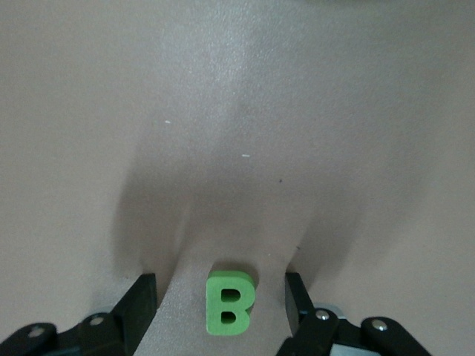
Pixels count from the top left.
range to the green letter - 6 inches
